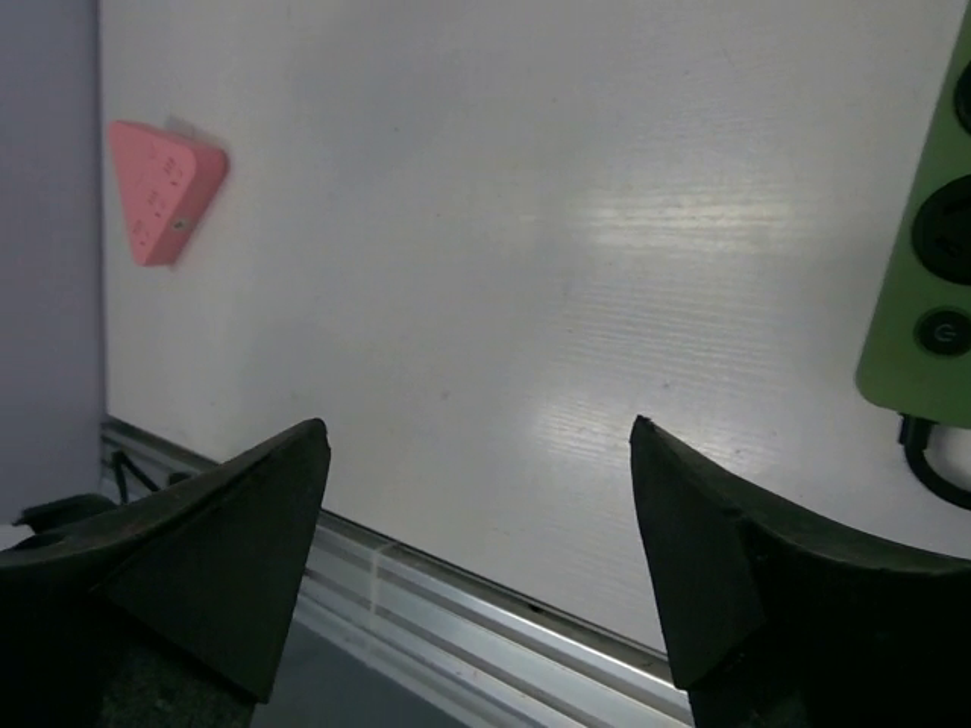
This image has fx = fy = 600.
Question: The green power strip: still ahead of the fingertips after they advance 11 centimeters in the direction they face? Return a boolean.
Answer: false

Question: Which way is the green power strip from the gripper, left or right?
Answer: Pretty sure it's right.

